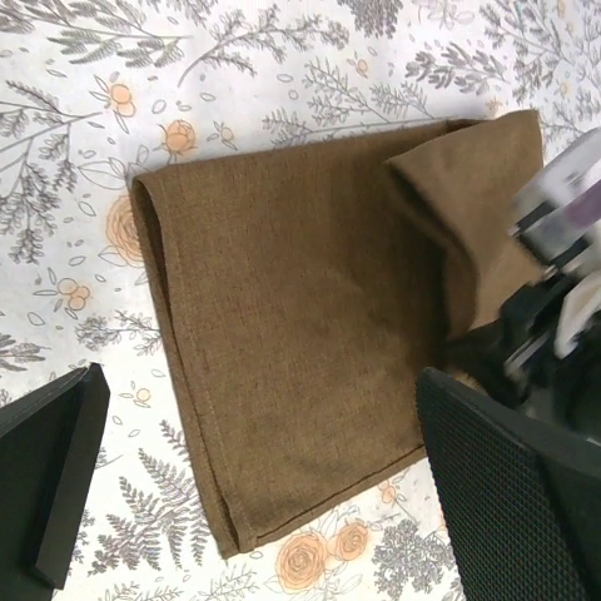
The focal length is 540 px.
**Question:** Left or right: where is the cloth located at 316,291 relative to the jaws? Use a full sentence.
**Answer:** With the gripper as reference, the cloth located at 316,291 sits to the right.

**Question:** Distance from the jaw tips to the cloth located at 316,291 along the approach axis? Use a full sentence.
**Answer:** To be level with the cloth located at 316,291, the gripper must still advance 5.9 inches.

